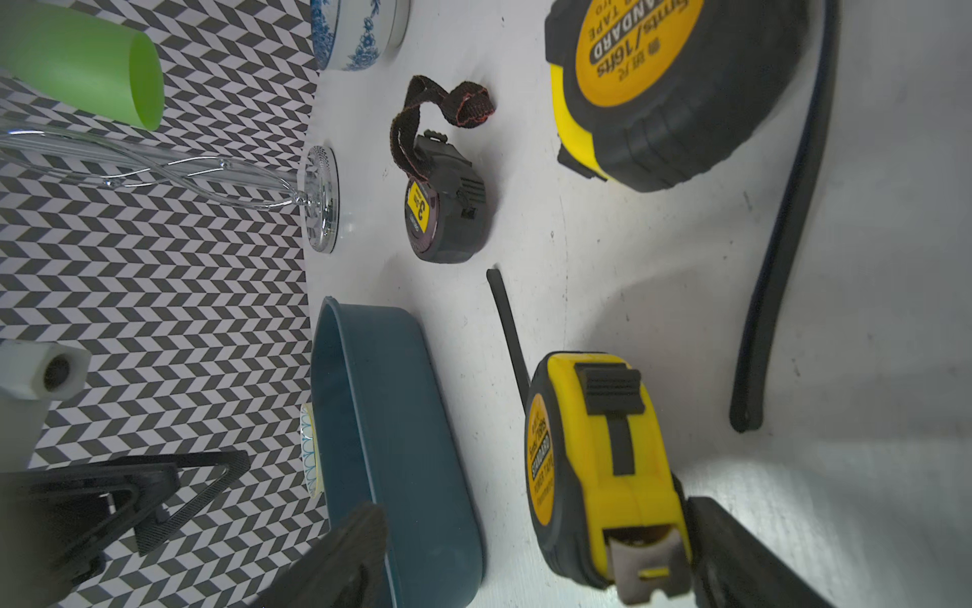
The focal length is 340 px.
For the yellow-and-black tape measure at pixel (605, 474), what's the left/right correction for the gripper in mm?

18 to the right

